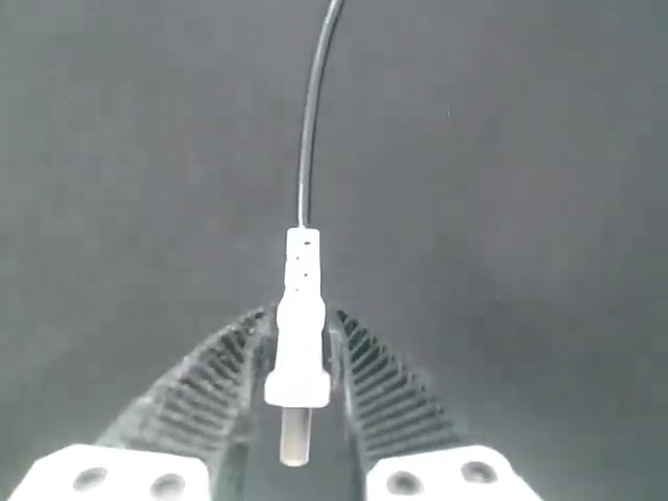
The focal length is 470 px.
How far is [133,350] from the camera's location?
20.8 centimetres

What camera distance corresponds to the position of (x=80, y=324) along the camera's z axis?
20.6 centimetres

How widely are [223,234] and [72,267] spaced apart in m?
0.066

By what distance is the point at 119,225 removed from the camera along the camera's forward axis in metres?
0.200

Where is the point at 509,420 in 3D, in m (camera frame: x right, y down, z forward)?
(0.075, 0.077, 0.214)

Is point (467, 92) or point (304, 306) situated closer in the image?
point (304, 306)

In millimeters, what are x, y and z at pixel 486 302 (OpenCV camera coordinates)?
(63, 22, 206)

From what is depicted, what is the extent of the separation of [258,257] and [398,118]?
3.28 inches

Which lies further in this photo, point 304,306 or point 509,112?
point 509,112

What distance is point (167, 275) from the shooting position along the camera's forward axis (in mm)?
203

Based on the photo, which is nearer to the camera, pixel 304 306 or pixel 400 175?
pixel 304 306

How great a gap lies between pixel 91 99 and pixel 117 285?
0.255 ft

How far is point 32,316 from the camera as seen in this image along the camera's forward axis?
20.5cm

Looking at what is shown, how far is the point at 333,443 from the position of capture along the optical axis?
0.214 m

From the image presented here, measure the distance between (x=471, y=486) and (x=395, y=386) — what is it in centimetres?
2.7

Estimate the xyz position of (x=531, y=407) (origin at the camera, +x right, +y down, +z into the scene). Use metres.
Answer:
(0.085, 0.071, 0.213)

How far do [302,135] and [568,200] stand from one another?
11.6 cm

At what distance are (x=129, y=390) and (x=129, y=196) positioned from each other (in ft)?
0.282

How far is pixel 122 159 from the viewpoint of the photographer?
19.7 cm

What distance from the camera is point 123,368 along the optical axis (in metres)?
0.209

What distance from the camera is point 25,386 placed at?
0.689ft
